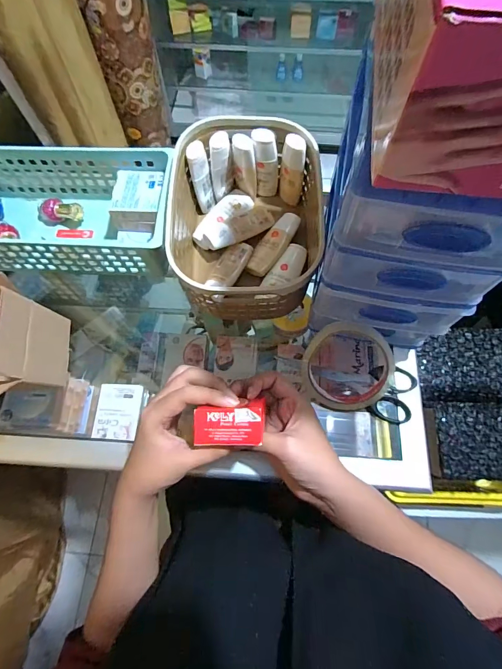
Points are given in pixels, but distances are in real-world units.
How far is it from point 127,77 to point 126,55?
7.7 centimetres

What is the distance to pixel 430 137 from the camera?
0.127 meters

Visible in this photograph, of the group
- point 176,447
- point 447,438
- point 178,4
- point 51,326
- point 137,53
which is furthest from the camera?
point 178,4

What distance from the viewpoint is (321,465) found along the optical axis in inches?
12.53

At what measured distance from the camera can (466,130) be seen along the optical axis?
12.2cm

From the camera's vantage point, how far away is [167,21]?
4.351ft

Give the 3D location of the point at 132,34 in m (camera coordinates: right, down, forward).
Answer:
(-0.378, -0.964, 1.083)

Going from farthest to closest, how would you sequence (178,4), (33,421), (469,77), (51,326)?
(178,4) → (33,421) → (51,326) → (469,77)

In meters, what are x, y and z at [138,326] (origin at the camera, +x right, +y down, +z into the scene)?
(-0.279, -0.022, 0.881)

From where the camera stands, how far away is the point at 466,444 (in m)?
0.434

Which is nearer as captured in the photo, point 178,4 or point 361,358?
point 361,358

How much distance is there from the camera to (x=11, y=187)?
18.24 inches

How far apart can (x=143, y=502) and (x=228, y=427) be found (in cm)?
11.7

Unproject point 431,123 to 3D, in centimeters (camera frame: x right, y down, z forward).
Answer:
(6.3, -7.5, 12.1)

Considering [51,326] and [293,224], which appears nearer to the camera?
[51,326]

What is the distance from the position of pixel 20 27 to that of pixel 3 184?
1.886 feet

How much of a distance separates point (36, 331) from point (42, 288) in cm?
40.1

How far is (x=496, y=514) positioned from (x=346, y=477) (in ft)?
1.329

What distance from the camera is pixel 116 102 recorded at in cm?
125.4

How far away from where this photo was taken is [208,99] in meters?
1.583

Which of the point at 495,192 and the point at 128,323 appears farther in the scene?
the point at 128,323

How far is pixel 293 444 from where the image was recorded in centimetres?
31.7

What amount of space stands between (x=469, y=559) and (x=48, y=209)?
0.615 m
